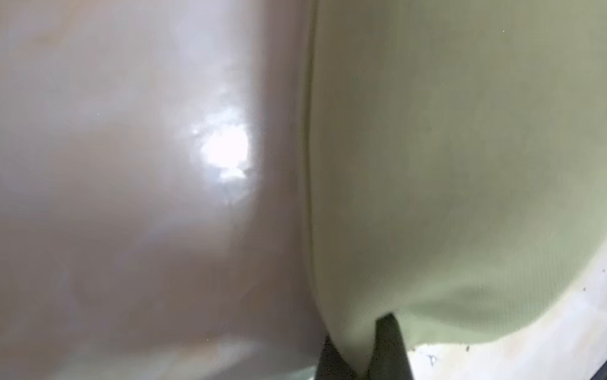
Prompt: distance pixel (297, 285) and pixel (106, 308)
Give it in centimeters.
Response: ~3.4 centimeters

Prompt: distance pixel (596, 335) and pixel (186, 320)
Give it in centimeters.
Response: ~25.1 centimeters

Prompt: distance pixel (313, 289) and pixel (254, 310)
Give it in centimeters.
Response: ~1.2 centimeters

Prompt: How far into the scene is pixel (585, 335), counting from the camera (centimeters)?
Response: ~22.4 centimeters

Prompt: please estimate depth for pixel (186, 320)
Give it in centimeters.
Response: ~7.9 centimeters

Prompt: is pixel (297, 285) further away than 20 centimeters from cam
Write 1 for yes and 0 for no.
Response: 0

